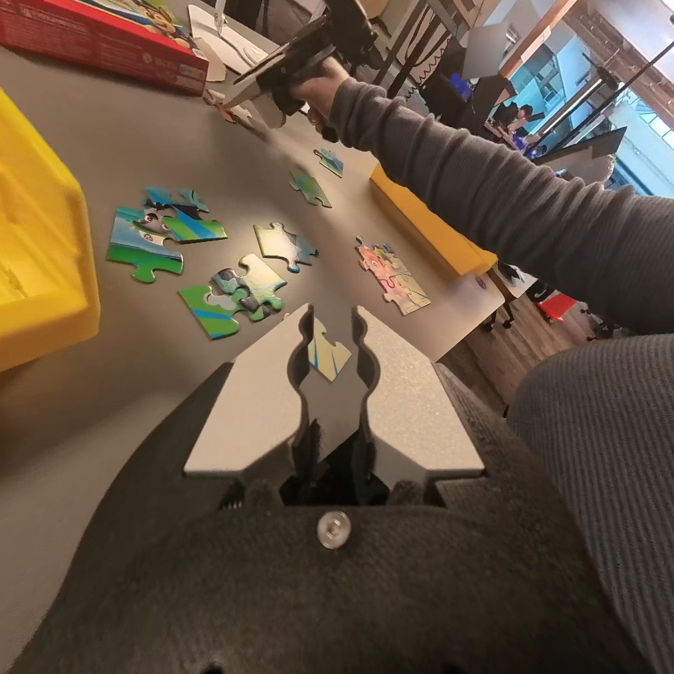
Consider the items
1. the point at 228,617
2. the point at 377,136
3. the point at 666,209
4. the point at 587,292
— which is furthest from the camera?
the point at 377,136

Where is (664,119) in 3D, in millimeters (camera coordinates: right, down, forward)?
(4790, -3179, 4134)

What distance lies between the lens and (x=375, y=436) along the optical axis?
0.071m

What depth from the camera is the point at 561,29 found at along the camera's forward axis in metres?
4.377

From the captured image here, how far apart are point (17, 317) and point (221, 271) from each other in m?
0.140

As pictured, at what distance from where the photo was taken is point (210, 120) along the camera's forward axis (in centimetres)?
34.3

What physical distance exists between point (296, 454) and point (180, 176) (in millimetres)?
304

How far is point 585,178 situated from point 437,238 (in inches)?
72.70

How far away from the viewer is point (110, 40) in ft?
0.872

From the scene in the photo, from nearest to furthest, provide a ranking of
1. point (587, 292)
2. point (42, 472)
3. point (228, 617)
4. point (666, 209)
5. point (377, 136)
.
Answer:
point (228, 617) → point (42, 472) → point (666, 209) → point (587, 292) → point (377, 136)

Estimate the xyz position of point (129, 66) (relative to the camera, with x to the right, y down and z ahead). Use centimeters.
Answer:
(-21.3, -27.7, 29.0)

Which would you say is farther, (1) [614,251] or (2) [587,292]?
(2) [587,292]

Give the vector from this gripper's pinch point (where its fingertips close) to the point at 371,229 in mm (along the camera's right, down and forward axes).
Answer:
(55, -155, 292)

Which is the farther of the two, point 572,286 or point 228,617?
point 572,286

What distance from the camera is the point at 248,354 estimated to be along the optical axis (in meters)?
0.099

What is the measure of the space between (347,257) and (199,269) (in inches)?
7.42

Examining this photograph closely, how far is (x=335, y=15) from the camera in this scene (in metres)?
0.301

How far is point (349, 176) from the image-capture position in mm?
497

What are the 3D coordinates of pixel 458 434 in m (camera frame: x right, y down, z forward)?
(0.031, 0.025, 0.072)

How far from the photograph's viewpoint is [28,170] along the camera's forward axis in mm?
102

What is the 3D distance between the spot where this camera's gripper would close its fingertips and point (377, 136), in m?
0.308

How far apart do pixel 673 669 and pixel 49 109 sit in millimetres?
506

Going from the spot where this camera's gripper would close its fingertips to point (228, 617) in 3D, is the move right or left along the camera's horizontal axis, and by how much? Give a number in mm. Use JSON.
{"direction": "left", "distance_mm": 16}

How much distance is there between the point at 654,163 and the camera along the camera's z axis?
428.0cm

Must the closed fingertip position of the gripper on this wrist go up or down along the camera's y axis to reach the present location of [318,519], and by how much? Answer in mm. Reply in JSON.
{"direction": "down", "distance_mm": 48}

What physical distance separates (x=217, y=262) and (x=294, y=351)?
18.3 centimetres

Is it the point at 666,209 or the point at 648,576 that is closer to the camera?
the point at 648,576
